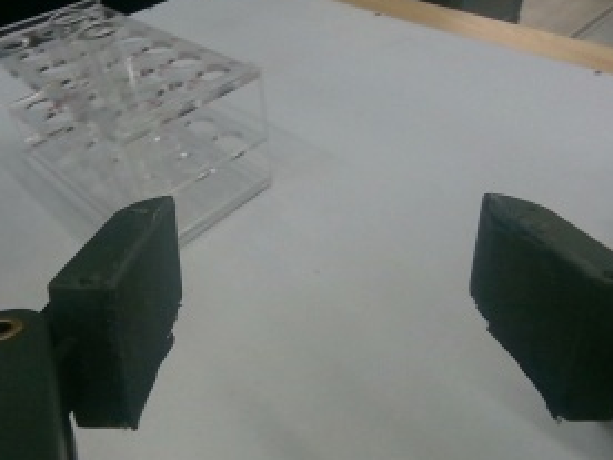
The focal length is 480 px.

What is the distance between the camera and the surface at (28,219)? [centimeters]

That's 26.6 cm.

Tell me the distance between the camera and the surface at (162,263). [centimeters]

Roughly 8.8 cm.

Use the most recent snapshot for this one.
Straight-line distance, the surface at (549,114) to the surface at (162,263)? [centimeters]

Roughly 31.4 cm.

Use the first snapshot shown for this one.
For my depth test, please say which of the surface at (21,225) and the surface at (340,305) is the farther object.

The surface at (21,225) is deeper.

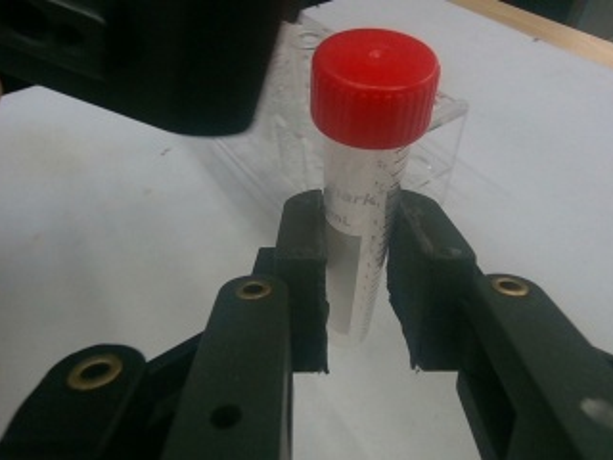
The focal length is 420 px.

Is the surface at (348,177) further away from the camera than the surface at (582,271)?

No

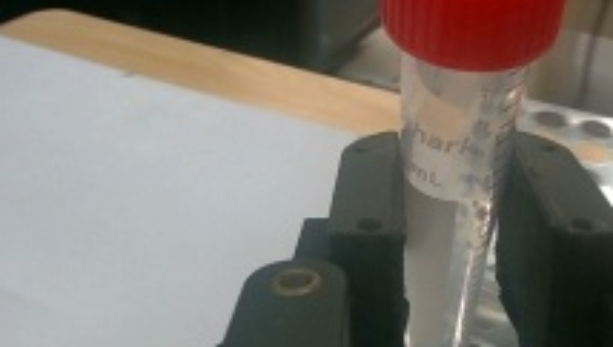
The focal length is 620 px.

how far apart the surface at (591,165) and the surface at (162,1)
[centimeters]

Around 128.7 cm.

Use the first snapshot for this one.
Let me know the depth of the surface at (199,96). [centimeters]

About 21.8 cm from the camera.

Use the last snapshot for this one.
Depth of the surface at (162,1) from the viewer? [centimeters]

Roughly 142.5 cm from the viewpoint.

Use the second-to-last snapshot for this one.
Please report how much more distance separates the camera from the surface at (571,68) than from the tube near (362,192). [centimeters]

The surface at (571,68) sits 28.7 cm further back.

